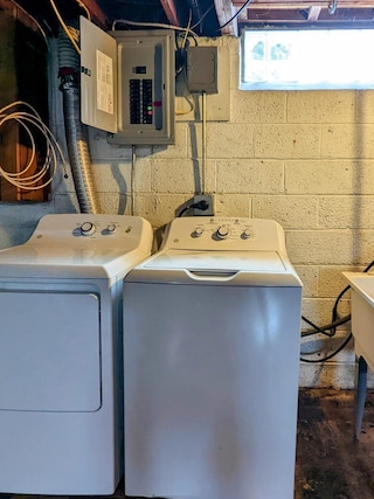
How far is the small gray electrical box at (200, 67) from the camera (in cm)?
187.3
